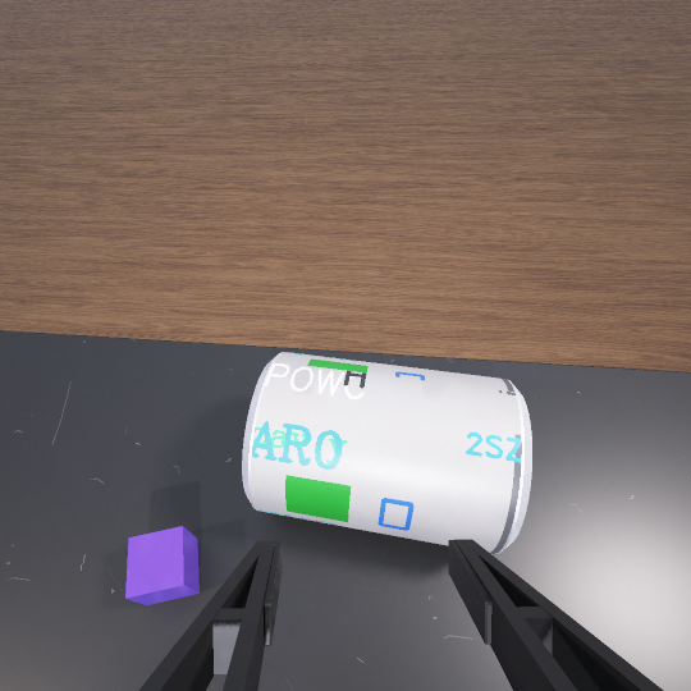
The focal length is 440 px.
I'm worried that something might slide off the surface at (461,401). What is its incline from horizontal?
approx. 12 degrees
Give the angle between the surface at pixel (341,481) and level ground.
approx. 49 degrees
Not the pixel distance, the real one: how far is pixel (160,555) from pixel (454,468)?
approx. 13.1 centimeters
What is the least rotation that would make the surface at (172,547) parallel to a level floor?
approx. 0 degrees
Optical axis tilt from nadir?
approx. 36 degrees
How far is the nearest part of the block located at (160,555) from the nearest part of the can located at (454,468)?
approx. 3.3 centimeters
